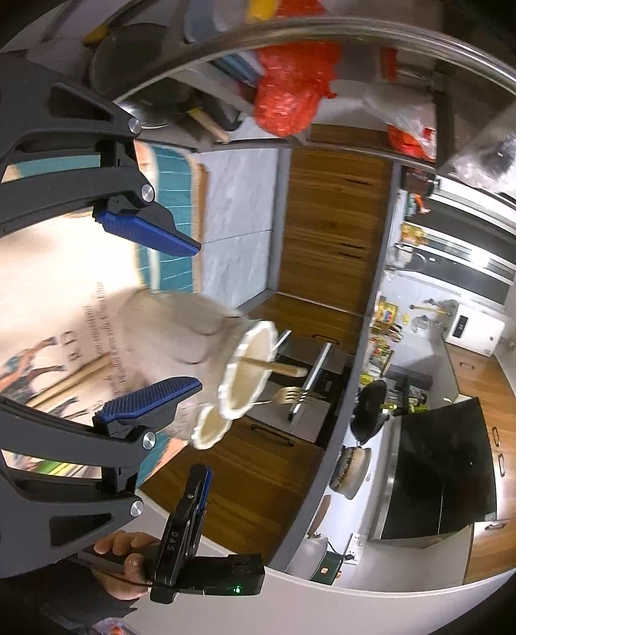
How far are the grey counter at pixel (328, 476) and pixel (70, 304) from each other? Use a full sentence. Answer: The actual distance between the grey counter at pixel (328, 476) and pixel (70, 304) is close to 68.3 centimeters.
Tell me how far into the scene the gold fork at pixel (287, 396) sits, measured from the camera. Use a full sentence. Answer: The distance between the lens and the gold fork at pixel (287, 396) is 28.4 centimeters.
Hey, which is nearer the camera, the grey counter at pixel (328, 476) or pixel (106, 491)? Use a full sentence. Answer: Checking the grey counter at pixel (328, 476) against pixel (106, 491), the one with less depth is pixel (106, 491).
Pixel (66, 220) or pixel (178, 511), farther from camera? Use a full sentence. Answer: Measured from the camera, the farther of pixel (66, 220) and pixel (178, 511) is pixel (178, 511).
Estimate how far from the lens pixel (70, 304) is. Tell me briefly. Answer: Pixel (70, 304) appears at a camera distance of 15.7 centimeters.
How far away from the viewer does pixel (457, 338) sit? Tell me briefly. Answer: The camera sees pixel (457, 338) at a depth of 151.6 centimeters.
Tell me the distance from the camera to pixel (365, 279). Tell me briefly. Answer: The distance between the lens and pixel (365, 279) is 141.6 centimeters.
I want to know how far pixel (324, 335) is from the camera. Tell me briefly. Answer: The camera sees pixel (324, 335) at a depth of 126.6 centimeters.
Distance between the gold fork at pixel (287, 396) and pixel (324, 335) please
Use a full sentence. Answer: The real-world distance between the gold fork at pixel (287, 396) and pixel (324, 335) is approximately 103.5 centimeters.
